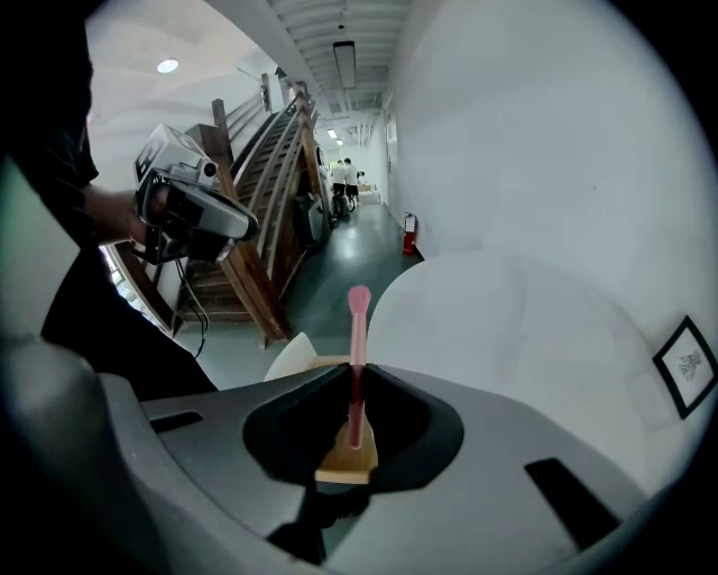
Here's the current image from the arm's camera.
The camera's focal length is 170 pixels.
the depth at the wooden staircase at 249,283 (millimeters)? 824mm.
Estimate how far from the lens point 488,171 is. [millimeters] 568mm.
Could you estimate how far point 328,147 is from the camera (millimeters)? 4020mm.
